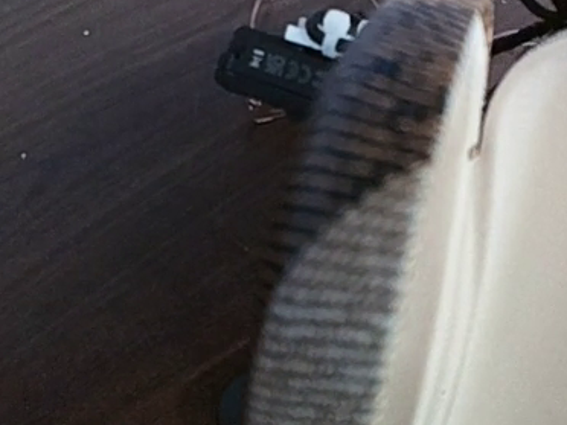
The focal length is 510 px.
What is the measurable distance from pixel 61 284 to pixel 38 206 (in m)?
0.056

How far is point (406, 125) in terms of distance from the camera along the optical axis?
0.046 metres

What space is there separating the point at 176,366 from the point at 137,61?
0.745ft

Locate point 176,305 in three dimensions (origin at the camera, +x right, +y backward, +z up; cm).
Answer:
(-6.0, -28.1, -5.2)

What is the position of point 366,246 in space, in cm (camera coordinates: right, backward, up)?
(0.7, -4.6, -0.3)

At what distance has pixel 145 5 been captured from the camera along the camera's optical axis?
39.7cm

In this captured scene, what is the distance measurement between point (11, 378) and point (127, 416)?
0.228 feet

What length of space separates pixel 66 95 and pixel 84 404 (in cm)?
21.7

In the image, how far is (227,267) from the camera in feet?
0.969

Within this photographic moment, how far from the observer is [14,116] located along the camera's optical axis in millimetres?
329

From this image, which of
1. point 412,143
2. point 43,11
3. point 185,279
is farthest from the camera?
point 43,11

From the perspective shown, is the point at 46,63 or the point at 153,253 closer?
the point at 153,253

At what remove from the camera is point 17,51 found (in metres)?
0.359

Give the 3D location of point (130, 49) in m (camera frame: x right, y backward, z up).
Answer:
(-0.118, -0.370, 0.125)

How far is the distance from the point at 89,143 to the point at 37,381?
158mm

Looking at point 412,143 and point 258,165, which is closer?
point 412,143

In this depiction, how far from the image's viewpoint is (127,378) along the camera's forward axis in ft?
0.844

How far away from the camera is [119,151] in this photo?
0.324 meters

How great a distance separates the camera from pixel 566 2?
0.120 meters

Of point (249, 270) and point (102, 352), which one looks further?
point (249, 270)

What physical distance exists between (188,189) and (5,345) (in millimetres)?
146

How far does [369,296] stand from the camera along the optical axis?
4.6 centimetres

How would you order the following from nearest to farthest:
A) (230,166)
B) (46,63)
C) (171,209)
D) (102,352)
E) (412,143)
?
1. (412,143)
2. (102,352)
3. (171,209)
4. (230,166)
5. (46,63)
